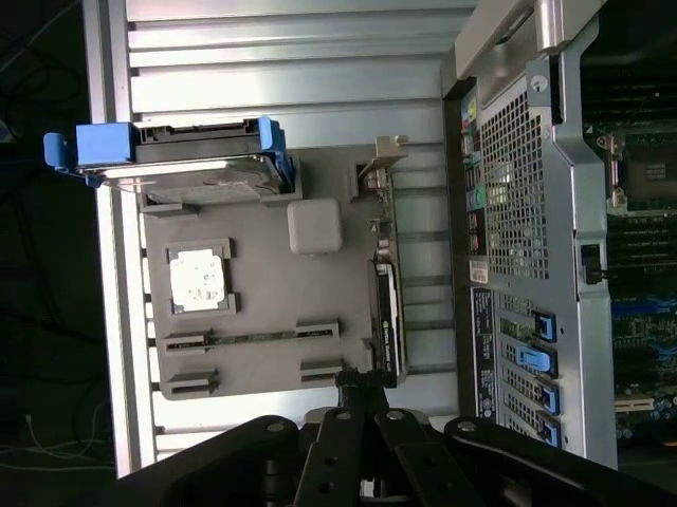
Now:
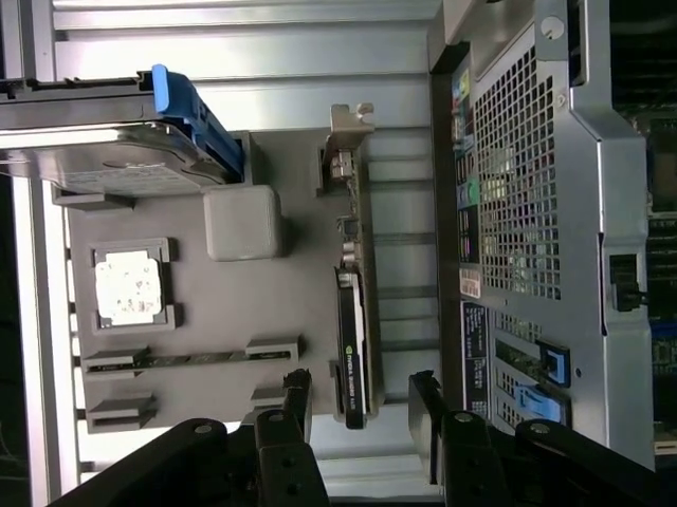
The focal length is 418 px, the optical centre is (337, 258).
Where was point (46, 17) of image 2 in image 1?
[123, 57]
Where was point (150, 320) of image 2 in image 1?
[215, 306]
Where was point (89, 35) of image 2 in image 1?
[156, 71]
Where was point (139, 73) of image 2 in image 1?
[244, 120]
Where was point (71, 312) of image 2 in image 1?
[146, 301]
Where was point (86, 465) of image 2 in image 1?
[158, 429]
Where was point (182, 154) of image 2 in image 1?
[263, 175]
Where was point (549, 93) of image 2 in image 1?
[538, 127]
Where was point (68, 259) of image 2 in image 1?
[143, 257]
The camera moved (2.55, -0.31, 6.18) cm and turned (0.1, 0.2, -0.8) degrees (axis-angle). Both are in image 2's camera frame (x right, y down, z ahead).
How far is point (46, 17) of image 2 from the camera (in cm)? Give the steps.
Same point in image 1: (123, 57)
Lens distortion: small
With the camera's turn undone = (123, 57) rotated by (-0.1, -0.2, 0.8) degrees = (124, 55)
Parallax in x = 124 − 46 = 78 px
Pixels from centre = 124 − 337 = -213 px
Depth = (focal length × move right − pixels from centre × move ahead) ÷ parallax = (418 × 2.55 − (-213) × 6.18) ÷ 78 = (1065.9 − (-1316.34)) ÷ 78 = 2382.24 ÷ 78 = 30.5 cm
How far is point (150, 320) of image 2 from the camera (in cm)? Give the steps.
Same point in image 1: (215, 306)
Lens distortion: small
With the camera's turn undone = (215, 306) rotated by (-0.1, -0.2, 0.8) degrees = (213, 305)
Parallax in x = 213 − 150 = 63 px
Pixels from centre = 213 − 337 = -124 px
Depth = (focal length × move right − pixels from centre × move ahead) ÷ parallax = (418 × 2.55 − (-124) × 6.18) ÷ 63 = (1065.9 − (-766.32)) ÷ 63 = 1832.22 ÷ 63 = 29.1 cm
